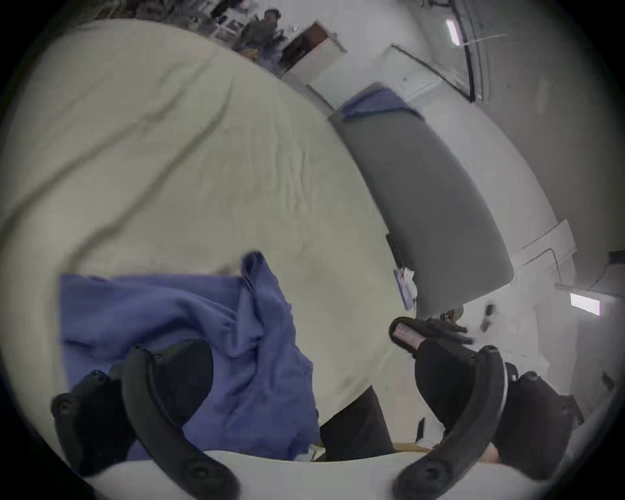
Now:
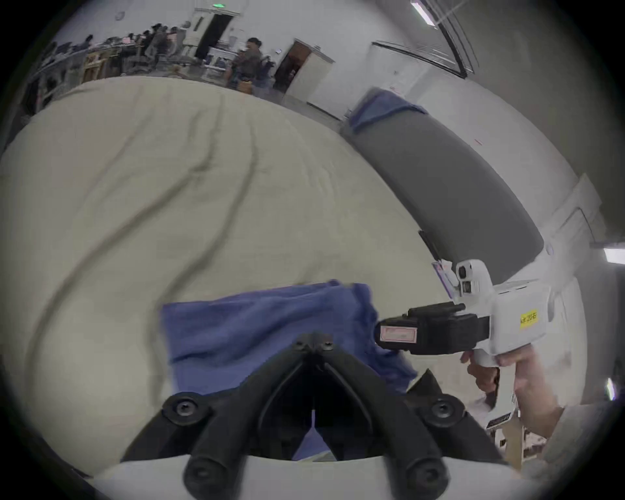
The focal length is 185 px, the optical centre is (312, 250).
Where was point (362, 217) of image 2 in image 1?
[326, 206]
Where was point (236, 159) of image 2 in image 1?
[198, 113]
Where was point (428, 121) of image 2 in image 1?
[424, 128]
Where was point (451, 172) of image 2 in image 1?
[433, 183]
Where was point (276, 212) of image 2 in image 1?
[222, 179]
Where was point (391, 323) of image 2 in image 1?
moved
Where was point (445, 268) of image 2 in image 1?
[406, 277]
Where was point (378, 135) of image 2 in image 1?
[367, 130]
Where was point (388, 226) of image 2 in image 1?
[355, 222]
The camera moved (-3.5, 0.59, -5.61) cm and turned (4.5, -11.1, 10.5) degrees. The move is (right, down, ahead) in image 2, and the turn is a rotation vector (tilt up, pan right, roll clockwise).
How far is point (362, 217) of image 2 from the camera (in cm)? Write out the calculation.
Match in image 1: (326, 206)
Lens distortion: small
Corrected for the turn = (326, 206) rotated by (-4.5, 11.1, -10.5) degrees = (355, 215)
Parallax in x = 355 - 362 = -7 px, too small to triangulate
Depth ≈ 51.9 cm
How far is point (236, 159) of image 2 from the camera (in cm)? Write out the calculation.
Match in image 1: (198, 113)
Lens distortion: too large to triangulate
Depth ≈ 35.8 cm
